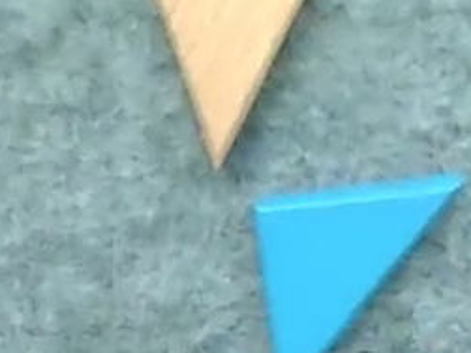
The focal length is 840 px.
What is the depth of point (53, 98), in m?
0.14
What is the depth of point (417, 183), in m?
0.14
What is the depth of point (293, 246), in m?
0.14
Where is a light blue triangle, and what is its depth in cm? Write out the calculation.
Location: (329, 246)
Opposite edges: (267, 197), (377, 289)
Apparent span = √((377 − 267)² + (289 − 197)²) = 143 px
True span ≈ 2.3 cm
Depth = focal length × true span ÷ apparent span = 840 × 2.3 ÷ 143 = 13.5 cm
